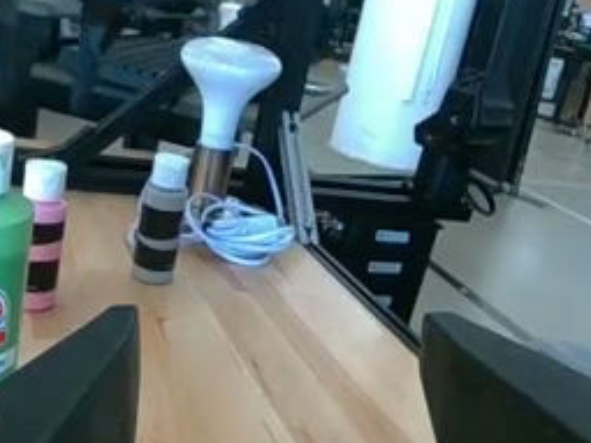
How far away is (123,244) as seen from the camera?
0.621m

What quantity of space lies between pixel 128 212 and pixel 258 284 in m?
0.162

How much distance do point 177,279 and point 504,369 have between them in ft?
1.653

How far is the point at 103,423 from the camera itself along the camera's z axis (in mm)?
83

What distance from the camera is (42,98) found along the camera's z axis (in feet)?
2.510

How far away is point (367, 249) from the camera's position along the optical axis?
1022 millimetres

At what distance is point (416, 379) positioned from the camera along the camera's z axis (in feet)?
1.707

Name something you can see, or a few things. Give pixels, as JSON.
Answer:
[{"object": "small pink-banded bottle", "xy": [47, 226]}]

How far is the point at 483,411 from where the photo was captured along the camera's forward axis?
90mm

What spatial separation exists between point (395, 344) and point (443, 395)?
464 mm

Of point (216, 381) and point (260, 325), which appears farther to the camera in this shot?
point (260, 325)

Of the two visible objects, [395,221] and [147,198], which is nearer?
[147,198]

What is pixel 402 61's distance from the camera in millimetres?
3124

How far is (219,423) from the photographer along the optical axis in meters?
0.423

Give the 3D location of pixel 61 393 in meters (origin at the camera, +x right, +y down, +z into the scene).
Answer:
(-0.024, 0.018, 0.076)

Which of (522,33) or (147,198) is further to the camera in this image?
(522,33)

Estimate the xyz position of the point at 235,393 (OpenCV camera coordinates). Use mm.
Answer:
(-37, 103, 454)

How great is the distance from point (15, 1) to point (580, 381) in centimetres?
45.6
